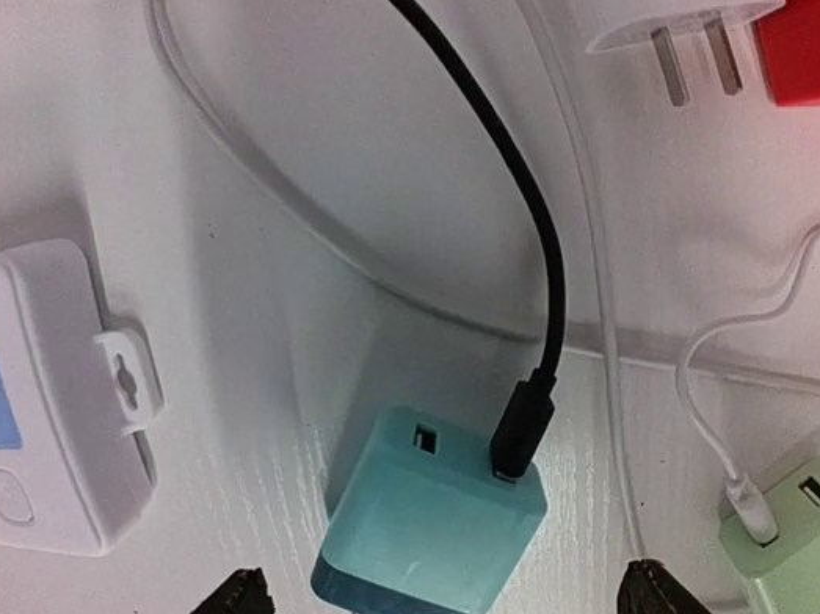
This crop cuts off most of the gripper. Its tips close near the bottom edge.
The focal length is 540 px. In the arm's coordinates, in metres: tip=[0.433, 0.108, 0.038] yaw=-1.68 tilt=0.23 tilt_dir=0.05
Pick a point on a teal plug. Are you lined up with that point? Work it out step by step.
Teal plug: at (430, 519)
Spot straight below the gripper: (447, 555)
Offset right in the image: about -0.003 m
Offset up in the image: about 0.010 m
Image right, in the arm's axes = (cos(yaw), sin(yaw)) = (cos(-1.68), sin(-1.68)) = (-0.109, -0.994)
Image up, in the arm's axes = (-sin(yaw), cos(yaw)) = (0.994, -0.109)
Move = offset right * image right + offset up * image up = -0.003 * (-0.109, -0.994) + 0.010 * (0.994, -0.109) = (0.010, 0.002) m
New position = tip + move = (0.433, 0.108) + (0.010, 0.002) = (0.443, 0.110) m
Length of the move = sqrt(0.010^2 + 0.002^2) = 0.010 m
Lined up (within 0.02 m)? 0.010 < 0.02, so yes
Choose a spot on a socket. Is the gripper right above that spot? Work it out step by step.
Socket: at (36, 397)
Spot straight below the gripper: (447, 555)
Offset right in the image: about -0.093 m
Offset up in the image: about 0.035 m
Image right, in the arm's axes = (cos(yaw), sin(yaw)) = (cos(-1.68), sin(-1.68)) = (-0.109, -0.994)
Image up, in the arm's axes = (-sin(yaw), cos(yaw)) = (0.994, -0.109)
Move = offset right * image right + offset up * image up = -0.093 * (-0.109, -0.994) + 0.035 * (0.994, -0.109) = (0.045, 0.089) m
New position = tip + move = (0.433, 0.108) + (0.045, 0.089) = (0.478, 0.197) m
Length of the move = sqrt(0.045^2 + 0.089^2) = 0.100 m
Lined up (within 0.02 m)? 0.100 >= 0.02, so no
